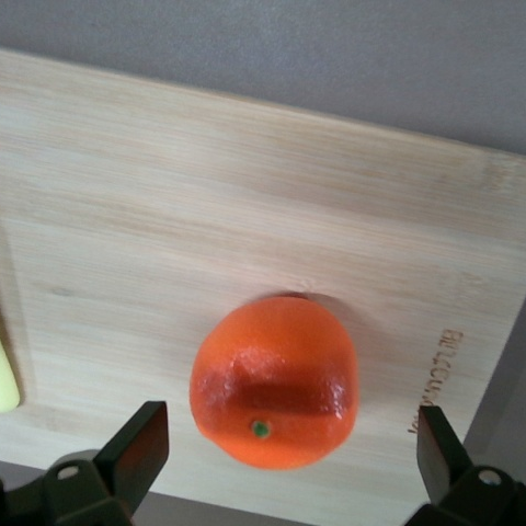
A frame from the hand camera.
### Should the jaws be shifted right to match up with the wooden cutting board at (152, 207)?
no

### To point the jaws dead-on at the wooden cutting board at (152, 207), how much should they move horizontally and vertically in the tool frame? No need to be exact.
0.07 m left / 0.09 m up

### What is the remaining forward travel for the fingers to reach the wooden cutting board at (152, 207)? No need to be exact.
about 0.04 m

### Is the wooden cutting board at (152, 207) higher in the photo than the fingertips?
yes

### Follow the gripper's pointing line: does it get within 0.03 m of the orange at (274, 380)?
yes

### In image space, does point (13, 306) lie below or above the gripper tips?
above

